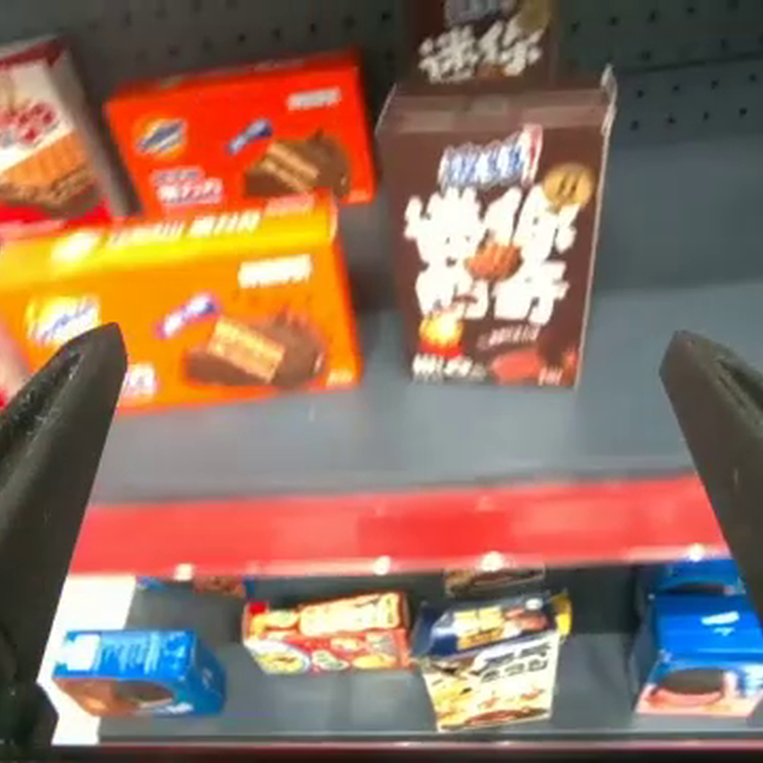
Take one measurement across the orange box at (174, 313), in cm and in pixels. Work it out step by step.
Real size ≈ 17.2 cm
Opposite edges: (16, 334), (348, 290)
Size in the image = √((348 - 16)² + (334 - 290)²) = 335 px
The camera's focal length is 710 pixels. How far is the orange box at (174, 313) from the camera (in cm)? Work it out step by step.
Distance from the camera = focal length · real size / size in the image = 710 · 17.2 / 335 = 36.5 cm
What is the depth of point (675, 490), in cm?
32.4
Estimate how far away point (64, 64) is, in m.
0.468
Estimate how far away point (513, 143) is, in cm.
27.4
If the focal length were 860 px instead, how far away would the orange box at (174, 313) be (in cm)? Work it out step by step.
Distance from the camera = focal length · real size / size in the image = 860 · 17.2 / 335 = 44.2 cm
